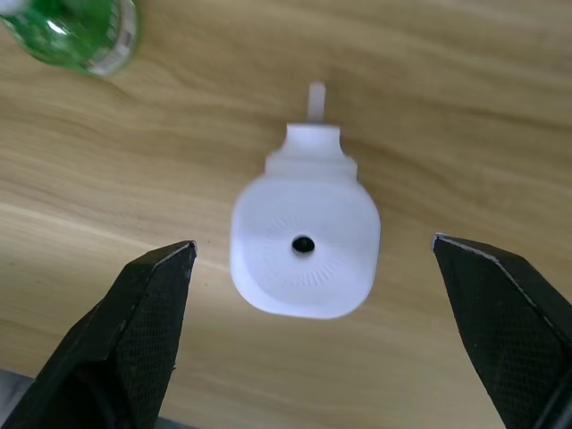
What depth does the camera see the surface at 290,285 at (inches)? About 4.8 in.
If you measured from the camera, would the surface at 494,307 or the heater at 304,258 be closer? I'd say the surface at 494,307.
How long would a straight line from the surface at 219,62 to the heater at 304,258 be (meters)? Roughly 0.093 m.
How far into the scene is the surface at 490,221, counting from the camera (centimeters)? The camera is 15.6 cm from the surface at 490,221.
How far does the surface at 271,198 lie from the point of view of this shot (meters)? The depth is 0.120 m.
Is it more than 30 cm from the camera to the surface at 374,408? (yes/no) no
